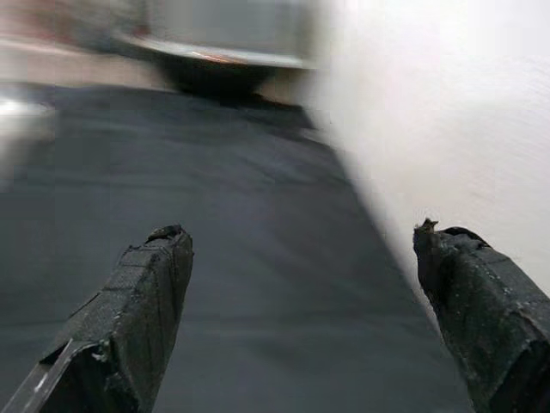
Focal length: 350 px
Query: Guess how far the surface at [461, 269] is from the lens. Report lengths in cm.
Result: 8.1
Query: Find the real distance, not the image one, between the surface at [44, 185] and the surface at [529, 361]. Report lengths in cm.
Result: 45.3
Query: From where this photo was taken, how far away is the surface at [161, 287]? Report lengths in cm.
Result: 7.9
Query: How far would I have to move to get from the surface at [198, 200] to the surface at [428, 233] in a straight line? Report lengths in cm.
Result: 32.8
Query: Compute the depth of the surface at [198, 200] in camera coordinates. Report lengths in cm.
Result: 39.7
